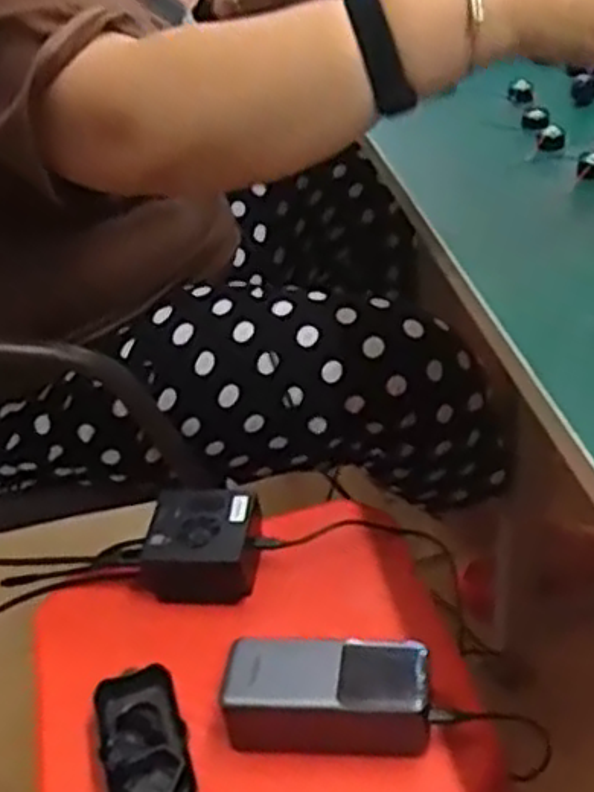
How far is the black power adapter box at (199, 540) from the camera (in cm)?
71.4
